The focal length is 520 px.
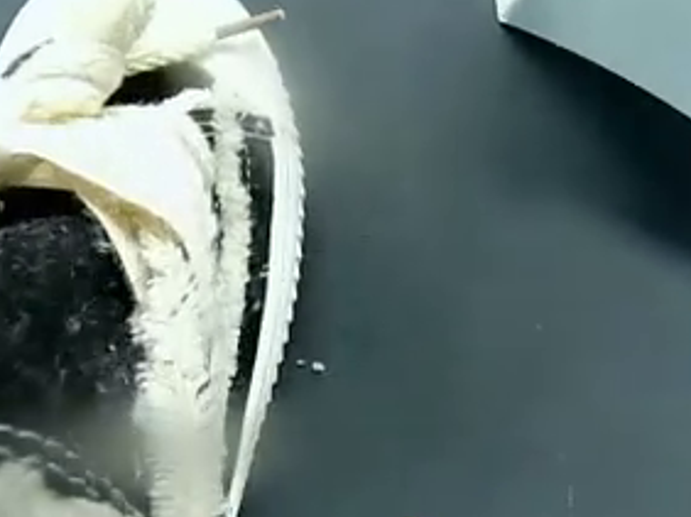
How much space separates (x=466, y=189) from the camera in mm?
186

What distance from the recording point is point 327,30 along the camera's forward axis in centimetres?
18.5

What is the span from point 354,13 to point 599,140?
115 mm

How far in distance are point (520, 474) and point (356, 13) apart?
7.18 inches

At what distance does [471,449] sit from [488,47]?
157 mm

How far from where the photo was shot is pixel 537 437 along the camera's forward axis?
178 mm

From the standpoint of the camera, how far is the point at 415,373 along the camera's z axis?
0.557ft

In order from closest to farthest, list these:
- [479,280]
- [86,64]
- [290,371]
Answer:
[86,64], [290,371], [479,280]

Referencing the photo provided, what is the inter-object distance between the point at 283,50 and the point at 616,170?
0.148 metres

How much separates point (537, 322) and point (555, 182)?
0.056m

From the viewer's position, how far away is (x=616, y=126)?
21.2 cm

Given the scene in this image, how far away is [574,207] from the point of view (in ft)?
0.648

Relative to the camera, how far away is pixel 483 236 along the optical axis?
0.605 ft

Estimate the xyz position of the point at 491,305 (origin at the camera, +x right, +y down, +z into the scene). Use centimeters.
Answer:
(5.3, 1.5, 18.1)

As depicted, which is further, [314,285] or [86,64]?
[314,285]

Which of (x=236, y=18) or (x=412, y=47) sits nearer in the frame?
(x=236, y=18)

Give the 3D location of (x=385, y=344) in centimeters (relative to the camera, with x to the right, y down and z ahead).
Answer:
(1.4, 2.7, 16.9)

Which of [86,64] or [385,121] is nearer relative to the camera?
[86,64]

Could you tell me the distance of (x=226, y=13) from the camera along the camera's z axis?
0.126 meters

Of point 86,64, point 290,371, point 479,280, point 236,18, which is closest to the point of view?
point 86,64

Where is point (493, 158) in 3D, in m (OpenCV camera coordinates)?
(0.058, -0.039, 0.191)

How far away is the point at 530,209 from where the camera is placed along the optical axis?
19.2 cm

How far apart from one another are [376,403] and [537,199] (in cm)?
10.1
